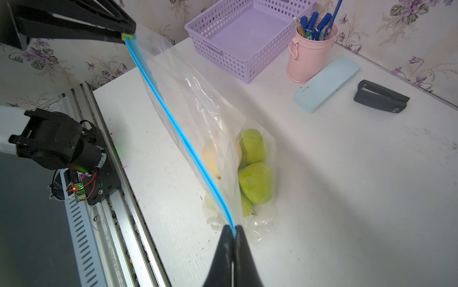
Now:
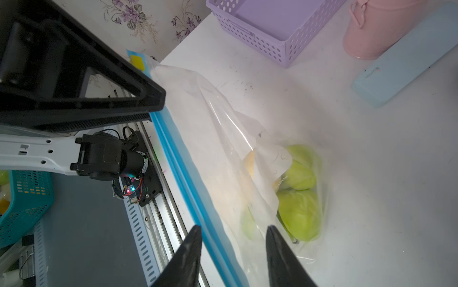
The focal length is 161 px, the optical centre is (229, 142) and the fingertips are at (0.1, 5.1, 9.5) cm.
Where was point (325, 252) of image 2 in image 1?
[279, 221]
